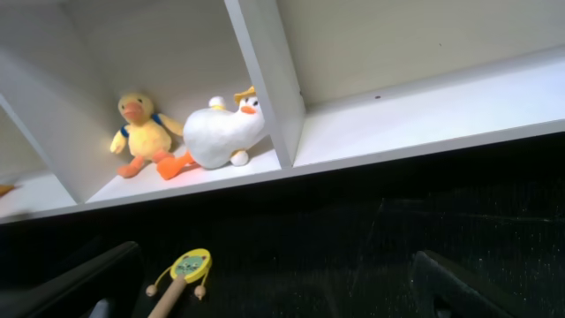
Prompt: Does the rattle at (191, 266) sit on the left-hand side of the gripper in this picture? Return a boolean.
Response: true

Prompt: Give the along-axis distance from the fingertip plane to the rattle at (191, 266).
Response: 16.8 centimetres

